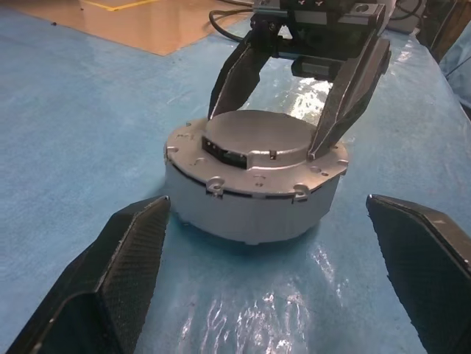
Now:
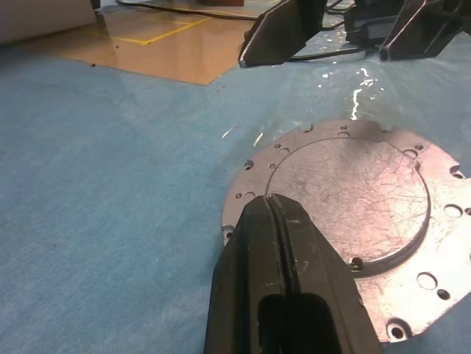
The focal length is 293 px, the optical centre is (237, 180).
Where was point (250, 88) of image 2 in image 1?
[205, 63]
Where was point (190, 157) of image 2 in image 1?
[136, 115]
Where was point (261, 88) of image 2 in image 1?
[215, 64]
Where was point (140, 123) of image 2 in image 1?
[94, 82]
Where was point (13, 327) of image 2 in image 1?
out of view
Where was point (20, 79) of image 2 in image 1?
out of view
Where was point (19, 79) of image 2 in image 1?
out of view
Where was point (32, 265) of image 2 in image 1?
out of view
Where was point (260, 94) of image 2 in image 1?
[212, 70]
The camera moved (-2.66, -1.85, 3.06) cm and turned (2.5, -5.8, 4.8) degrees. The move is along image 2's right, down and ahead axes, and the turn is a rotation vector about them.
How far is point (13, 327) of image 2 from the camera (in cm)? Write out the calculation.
Same point in image 1: out of view, so can't triangulate
Depth by eye: about 11.1 cm
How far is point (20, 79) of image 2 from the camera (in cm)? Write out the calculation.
Same point in image 1: out of view, so can't triangulate
Depth by eye: about 31.1 cm
